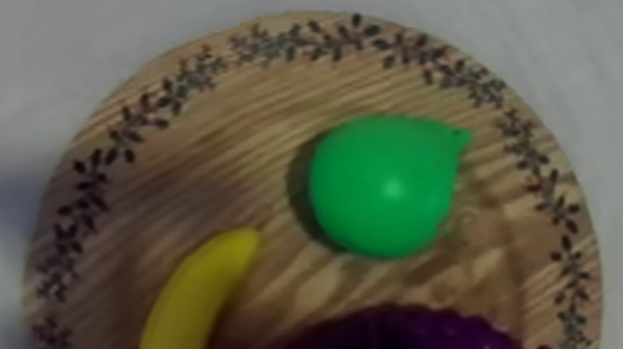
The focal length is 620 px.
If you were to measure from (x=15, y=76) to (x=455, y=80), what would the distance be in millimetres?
258

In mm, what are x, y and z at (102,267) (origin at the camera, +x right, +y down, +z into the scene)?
(-112, 47, 310)

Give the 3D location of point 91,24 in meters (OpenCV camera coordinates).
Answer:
(-0.129, -0.089, 0.336)

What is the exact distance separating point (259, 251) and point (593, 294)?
0.656ft

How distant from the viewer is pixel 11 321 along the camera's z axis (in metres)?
0.306

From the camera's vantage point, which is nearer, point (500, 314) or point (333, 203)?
point (333, 203)

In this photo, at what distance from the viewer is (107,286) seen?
0.309 meters

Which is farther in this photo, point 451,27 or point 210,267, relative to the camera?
point 451,27

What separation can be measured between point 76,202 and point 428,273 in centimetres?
19.8

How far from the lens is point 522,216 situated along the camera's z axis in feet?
1.129

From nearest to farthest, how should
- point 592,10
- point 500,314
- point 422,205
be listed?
point 422,205 → point 500,314 → point 592,10

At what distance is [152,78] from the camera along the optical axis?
0.323 m

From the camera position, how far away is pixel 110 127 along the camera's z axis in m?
0.316

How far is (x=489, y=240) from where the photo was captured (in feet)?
1.127

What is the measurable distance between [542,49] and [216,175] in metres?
0.219

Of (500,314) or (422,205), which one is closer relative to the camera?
(422,205)

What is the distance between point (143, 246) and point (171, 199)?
0.030 metres

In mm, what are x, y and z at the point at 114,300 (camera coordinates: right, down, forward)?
(-105, 65, 309)

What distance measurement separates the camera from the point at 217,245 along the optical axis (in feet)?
0.994

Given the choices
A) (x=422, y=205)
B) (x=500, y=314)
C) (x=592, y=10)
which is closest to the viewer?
(x=422, y=205)

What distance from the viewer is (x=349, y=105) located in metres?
0.342

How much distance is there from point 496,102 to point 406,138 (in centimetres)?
9.3

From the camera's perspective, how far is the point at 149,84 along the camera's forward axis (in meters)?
0.322
